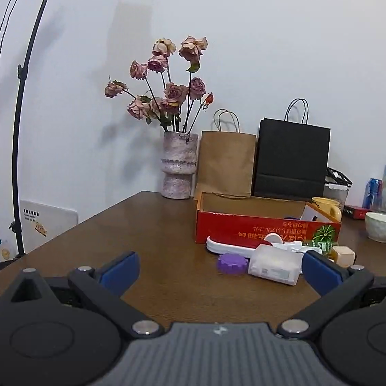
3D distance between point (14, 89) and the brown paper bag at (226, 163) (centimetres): 128.0
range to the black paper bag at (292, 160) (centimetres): 84.0
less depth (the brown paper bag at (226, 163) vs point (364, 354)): point (364, 354)
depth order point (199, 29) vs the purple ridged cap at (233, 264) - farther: point (199, 29)
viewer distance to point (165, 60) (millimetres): 734
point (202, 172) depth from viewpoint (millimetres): 965
